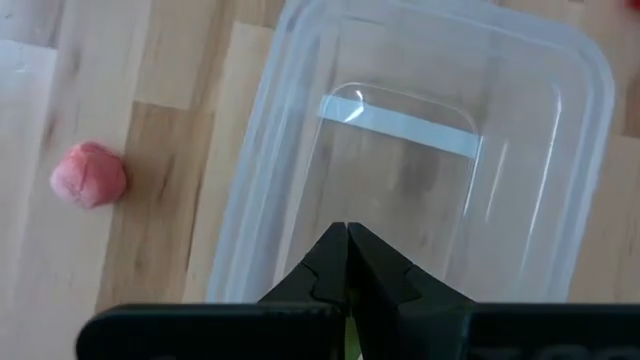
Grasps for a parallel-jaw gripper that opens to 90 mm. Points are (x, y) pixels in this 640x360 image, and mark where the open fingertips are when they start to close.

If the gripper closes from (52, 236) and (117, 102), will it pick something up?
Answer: Yes

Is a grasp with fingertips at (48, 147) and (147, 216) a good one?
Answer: Yes

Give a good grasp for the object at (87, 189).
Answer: [[100, 229], [101, 125]]

